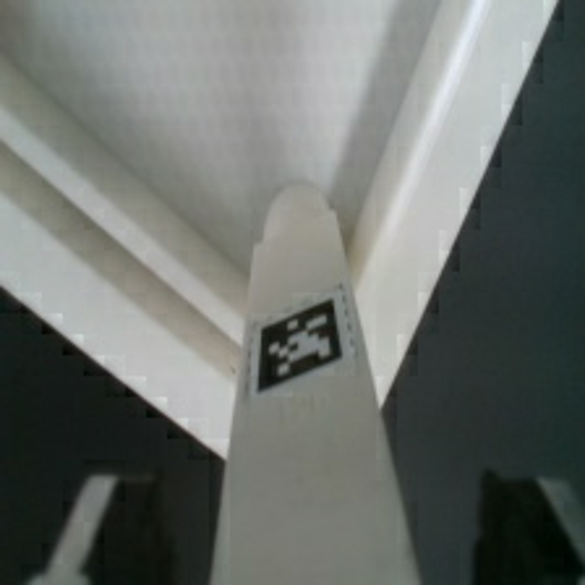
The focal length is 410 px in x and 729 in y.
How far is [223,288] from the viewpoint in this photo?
167 millimetres

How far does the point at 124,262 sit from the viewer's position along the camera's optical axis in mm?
161

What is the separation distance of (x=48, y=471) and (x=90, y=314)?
3.11 inches

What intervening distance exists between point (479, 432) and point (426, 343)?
4.3 cm

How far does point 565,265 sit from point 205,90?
0.560ft

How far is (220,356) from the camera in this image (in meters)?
0.169

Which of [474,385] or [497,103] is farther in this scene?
[474,385]

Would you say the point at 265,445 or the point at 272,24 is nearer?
the point at 265,445

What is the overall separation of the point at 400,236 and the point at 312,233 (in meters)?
0.037

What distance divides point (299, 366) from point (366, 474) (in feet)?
0.095

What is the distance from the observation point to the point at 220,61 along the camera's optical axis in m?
0.167

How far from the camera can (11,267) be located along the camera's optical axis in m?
0.152

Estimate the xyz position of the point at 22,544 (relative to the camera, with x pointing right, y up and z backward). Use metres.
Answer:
(-0.143, -0.075, -0.214)

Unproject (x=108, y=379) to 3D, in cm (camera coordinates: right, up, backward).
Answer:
(-8.9, -2.5, -19.6)

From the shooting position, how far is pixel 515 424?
21.4cm

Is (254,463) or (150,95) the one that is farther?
(150,95)

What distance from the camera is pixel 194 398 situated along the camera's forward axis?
0.167 meters

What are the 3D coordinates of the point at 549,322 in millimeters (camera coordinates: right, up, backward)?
(123, -9, -201)

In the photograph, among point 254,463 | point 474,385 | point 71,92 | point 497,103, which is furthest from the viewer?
point 474,385

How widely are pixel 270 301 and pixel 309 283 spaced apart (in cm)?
1.2

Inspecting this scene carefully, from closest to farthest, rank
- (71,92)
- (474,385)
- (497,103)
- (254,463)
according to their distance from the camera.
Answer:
(254,463)
(497,103)
(71,92)
(474,385)

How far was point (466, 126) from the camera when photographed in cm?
14.8

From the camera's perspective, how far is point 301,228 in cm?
15.0
